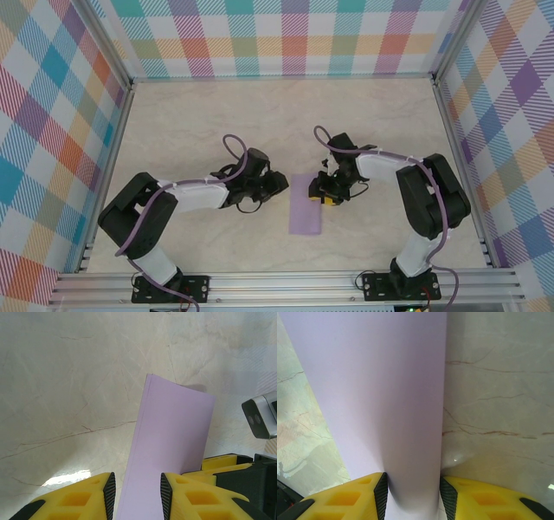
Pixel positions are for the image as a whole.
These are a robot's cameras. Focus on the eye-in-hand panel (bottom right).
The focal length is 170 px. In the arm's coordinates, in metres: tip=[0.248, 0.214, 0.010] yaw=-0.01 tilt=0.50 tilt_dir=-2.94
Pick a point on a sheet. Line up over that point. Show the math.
Sheet: at (377, 390)
Spot straight below the gripper: (416, 480)
Offset right in the picture ≈ -0.018 m
Offset up in the picture ≈ 0.050 m
Picture right, in the arm's axes = (cos(yaw), sin(yaw)) = (cos(-0.01), sin(-0.01)) = (1.000, -0.010)
Picture up, in the arm's axes = (-sin(yaw), cos(yaw)) = (0.010, 1.000)
Move = offset right × picture right + offset up × picture up = -0.018 × (1.000, -0.010) + 0.050 × (0.010, 1.000) = (-0.017, 0.050) m
Goal = tip + move = (0.248, 0.214) + (-0.017, 0.050) = (0.231, 0.264) m
Length of the move = √((-0.017)² + 0.050²) = 0.053 m
Lined up before the move (within 0.02 m)? 0.053 ≥ 0.02, so no
